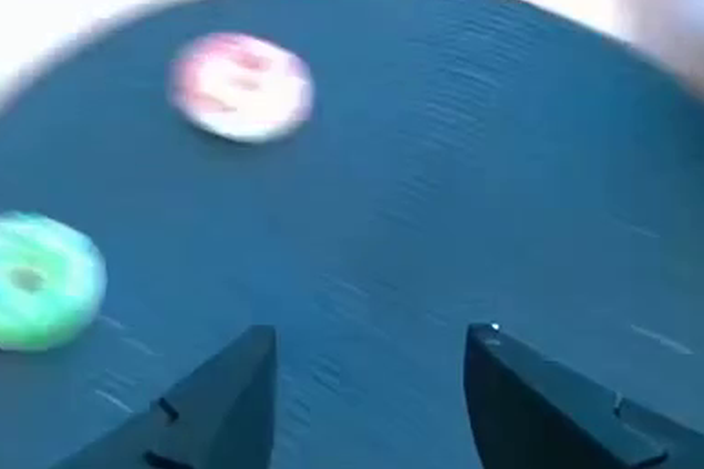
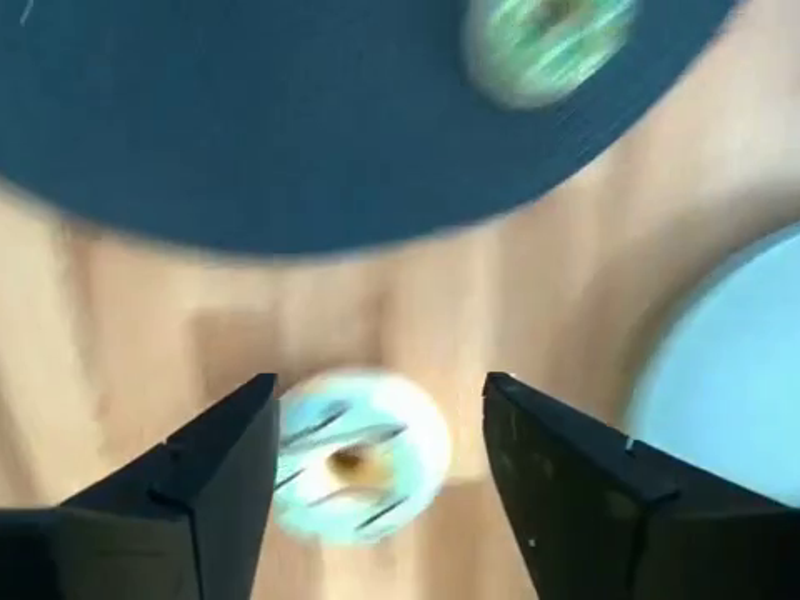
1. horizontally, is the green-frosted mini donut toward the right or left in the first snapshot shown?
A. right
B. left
B
